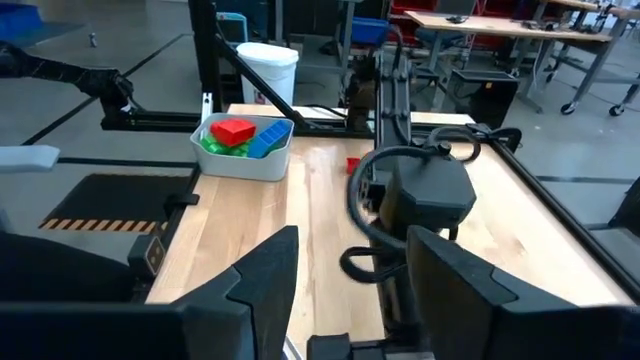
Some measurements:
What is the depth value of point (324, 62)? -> around 314.9 cm
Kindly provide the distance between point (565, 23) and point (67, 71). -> around 430.7 cm
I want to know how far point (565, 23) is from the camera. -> around 334.2 cm
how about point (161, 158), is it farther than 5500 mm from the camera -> no
